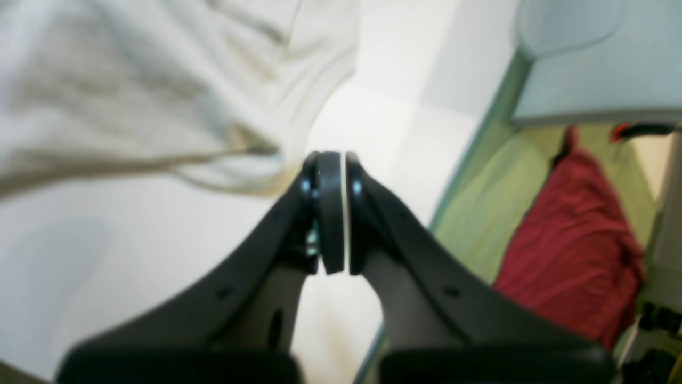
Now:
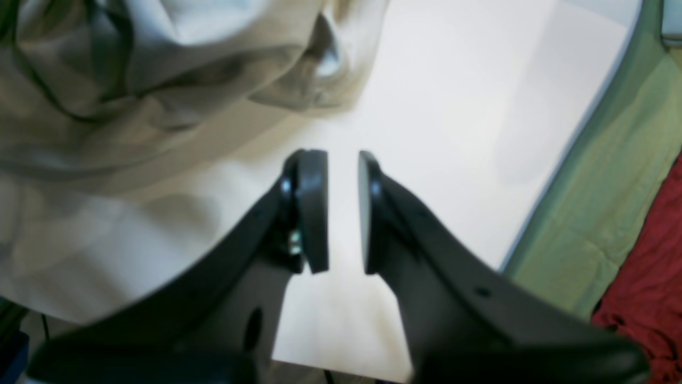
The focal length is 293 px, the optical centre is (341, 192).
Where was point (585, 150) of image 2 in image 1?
[450, 206]
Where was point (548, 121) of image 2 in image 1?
[421, 185]
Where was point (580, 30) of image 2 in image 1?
[442, 118]
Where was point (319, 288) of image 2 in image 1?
hidden
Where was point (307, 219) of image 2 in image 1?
on the gripper
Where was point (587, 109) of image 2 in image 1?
[451, 175]
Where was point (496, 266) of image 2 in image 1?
hidden
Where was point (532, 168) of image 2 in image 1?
hidden
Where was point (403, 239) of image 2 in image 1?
on the gripper
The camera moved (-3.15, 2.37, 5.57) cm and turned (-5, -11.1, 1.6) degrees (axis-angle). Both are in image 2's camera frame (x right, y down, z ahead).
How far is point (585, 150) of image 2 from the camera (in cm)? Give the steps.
Match in image 1: (450, 206)
Lens distortion: small
Corrected for the turn = (450, 206) rotated by (5, 11.1, -1.6) degrees = (521, 176)
Disparity in x = 521 − 585 = -64 px
Pixels from centre = 521 − 341 = 180 px
Depth = (focal length × move right − pixels from centre × move ahead) / disparity = (293 × (-3.15) − 180 × 5.57) / (-64) = (-922.95 − 1002.6) / (-64) = -1925.55 / (-64) = 30.1 cm
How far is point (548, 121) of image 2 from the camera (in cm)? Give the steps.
Match in image 1: (421, 185)
Lens distortion: small
Corrected for the turn = (421, 185) rotated by (5, 11.1, -1.6) degrees = (486, 154)
Disparity in x = 486 − 548 = -62 px
Pixels from centre = 486 − 341 = 145 px
Depth = (focal length × move right − pixels from centre × move ahead) / disparity = (293 × (-3.15) − 145 × 5.57) / (-62) = (-922.95 − 807.65) / (-62) = -1730.6 / (-62) = 27.9 cm
